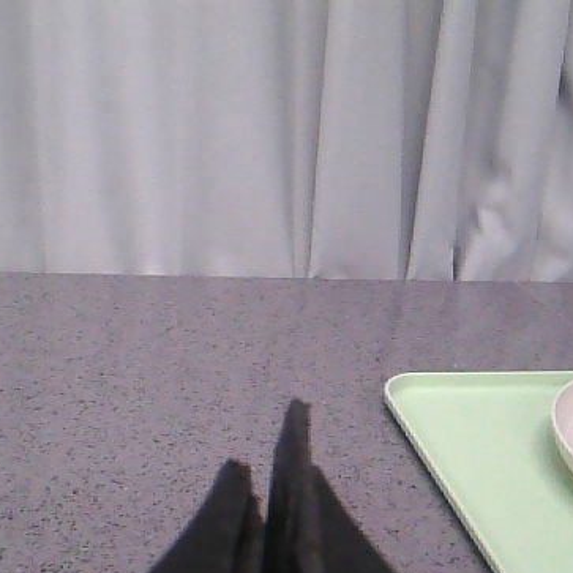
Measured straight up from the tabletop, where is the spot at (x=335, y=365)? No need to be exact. 0 centimetres
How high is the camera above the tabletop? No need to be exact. 27 centimetres
